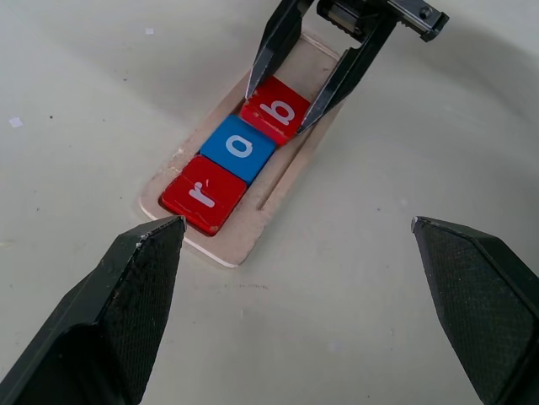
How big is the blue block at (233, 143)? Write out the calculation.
True size ≈ 3.1 cm
Edges: (214, 131), (264, 164)
Size in the image = √((264 − 214)² + (164 − 131)²) = 60 px
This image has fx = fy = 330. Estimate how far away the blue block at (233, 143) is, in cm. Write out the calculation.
Distance from the camera = focal length × true size ÷ size in the image = 330 × 3.1 ÷ 60 = 17.1 cm
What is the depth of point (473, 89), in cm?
24.8
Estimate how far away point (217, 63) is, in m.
0.206
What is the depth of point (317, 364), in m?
0.149
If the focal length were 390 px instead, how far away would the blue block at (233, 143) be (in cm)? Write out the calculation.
Distance from the camera = focal length × true size ÷ size in the image = 390 × 3.1 ÷ 60 = 20.1 cm
